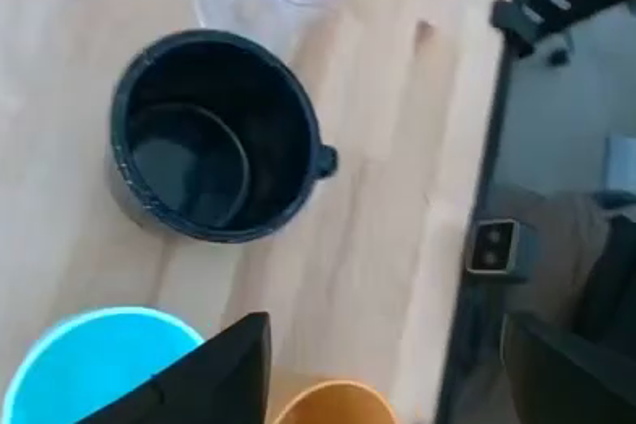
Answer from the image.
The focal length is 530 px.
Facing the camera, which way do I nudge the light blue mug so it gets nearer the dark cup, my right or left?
Left
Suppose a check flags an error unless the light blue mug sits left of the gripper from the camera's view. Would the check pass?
Yes
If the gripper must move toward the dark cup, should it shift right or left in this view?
Left
